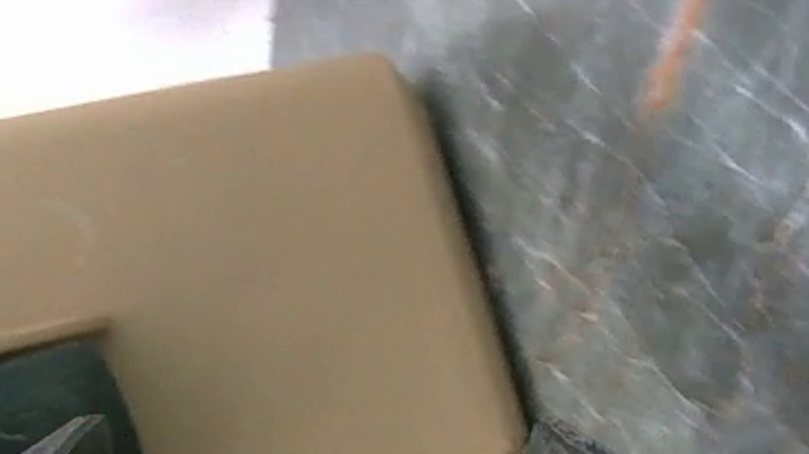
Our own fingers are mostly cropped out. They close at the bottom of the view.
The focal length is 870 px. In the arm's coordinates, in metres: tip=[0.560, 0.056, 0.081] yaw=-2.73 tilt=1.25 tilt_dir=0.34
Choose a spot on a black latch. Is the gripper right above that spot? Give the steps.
Black latch: pixel (78, 430)
Where the gripper would land: (643, 343)
Error right in the image: about -0.005 m
Error up in the image: about 0.012 m (measured parallel to the ground, though from here the point appears below the landing spot)
Image right, in the arm's axes = (cos(yaw), sin(yaw)) = (cos(-2.73), sin(-2.73)) = (-0.916, -0.400)
Image up, in the arm's axes = (-sin(yaw), cos(yaw)) = (0.400, -0.916)
Move = error right * image right + error up * image up = -0.005 * (-0.916, -0.400) + 0.012 * (0.400, -0.916) = (0.009, -0.009) m
Goal = tip + move = (0.560, 0.056) + (0.009, -0.009) = (0.569, 0.047) m
Length of the move = sqrt(0.009^2 + (-0.009)^2) = 0.013 m
Lined up (within 0.02 m)? 0.013 < 0.02, so yes
